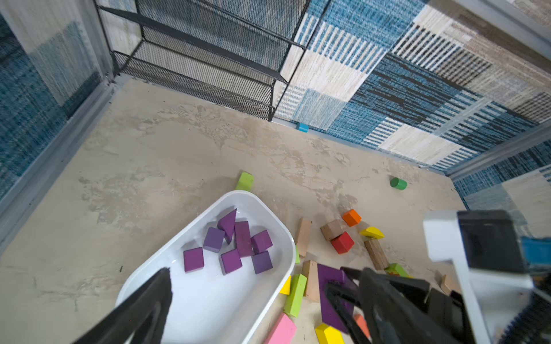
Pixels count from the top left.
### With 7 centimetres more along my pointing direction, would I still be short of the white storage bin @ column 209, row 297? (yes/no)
yes

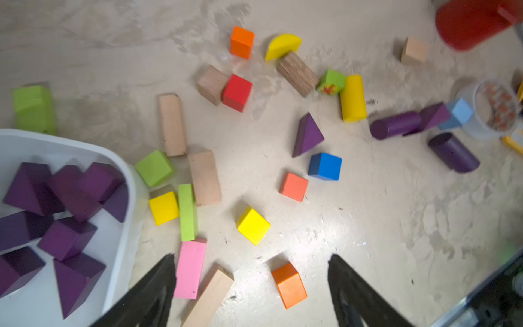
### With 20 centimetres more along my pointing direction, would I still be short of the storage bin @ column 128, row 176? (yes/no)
no

